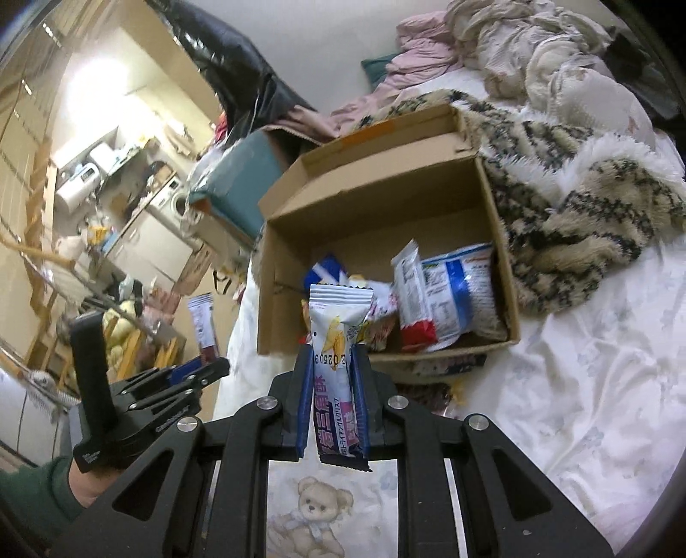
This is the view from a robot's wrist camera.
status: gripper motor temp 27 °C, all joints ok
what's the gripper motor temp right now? The gripper motor is at 27 °C.
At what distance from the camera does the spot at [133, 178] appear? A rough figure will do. 230 cm
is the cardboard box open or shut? open
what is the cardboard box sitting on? a white bed sheet
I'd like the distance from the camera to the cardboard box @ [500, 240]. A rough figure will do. 19 cm
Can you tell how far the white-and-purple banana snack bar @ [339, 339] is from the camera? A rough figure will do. 11 cm
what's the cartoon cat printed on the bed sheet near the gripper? It's a teddy bear printed there, not a cat.
